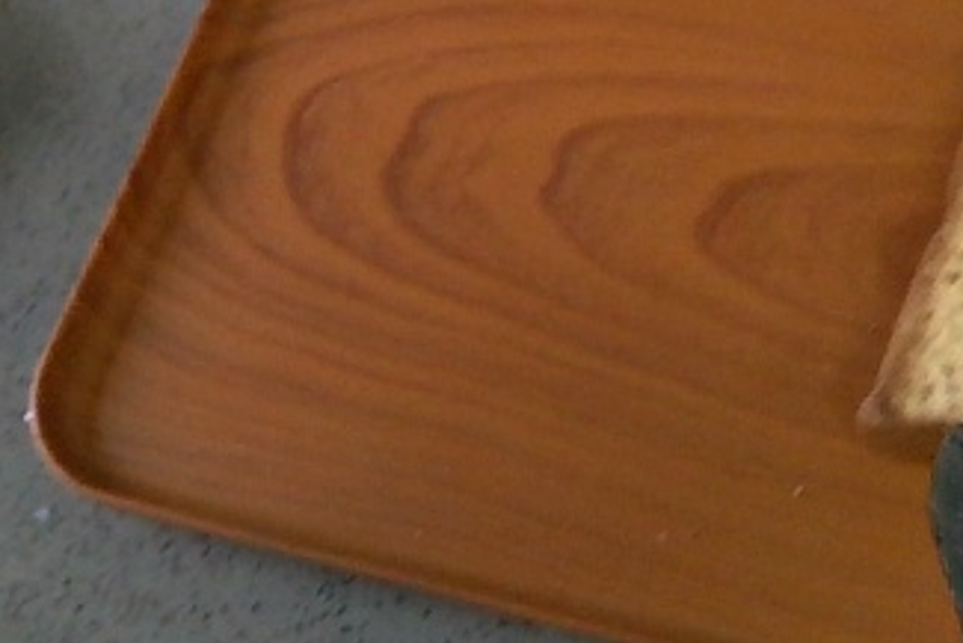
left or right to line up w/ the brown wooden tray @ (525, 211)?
right
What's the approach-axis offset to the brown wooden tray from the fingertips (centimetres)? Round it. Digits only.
20
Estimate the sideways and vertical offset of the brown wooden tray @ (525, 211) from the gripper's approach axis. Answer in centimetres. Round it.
right: 4, then down: 10
